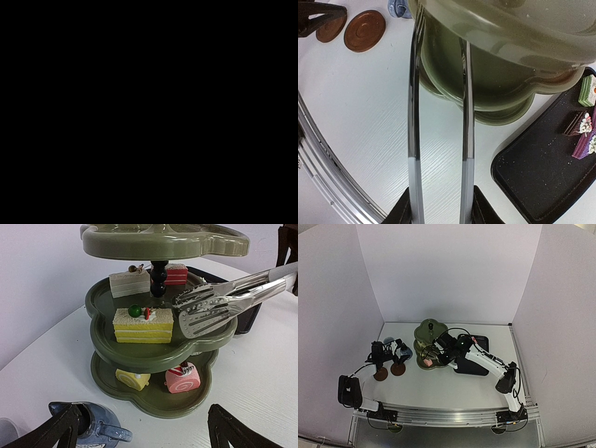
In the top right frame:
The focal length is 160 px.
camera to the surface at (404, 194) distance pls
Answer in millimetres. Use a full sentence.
The surface at (404, 194) lies at roughly 82 millimetres from the camera.
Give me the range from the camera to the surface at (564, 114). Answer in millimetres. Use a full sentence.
The range from the camera to the surface at (564, 114) is 277 millimetres.
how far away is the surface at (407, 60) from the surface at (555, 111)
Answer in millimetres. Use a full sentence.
The estimated distance from the surface at (407, 60) to the surface at (555, 111) is 322 millimetres.
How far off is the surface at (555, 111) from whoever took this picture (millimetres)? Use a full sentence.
The distance between the camera and the surface at (555, 111) comes out to 278 millimetres.
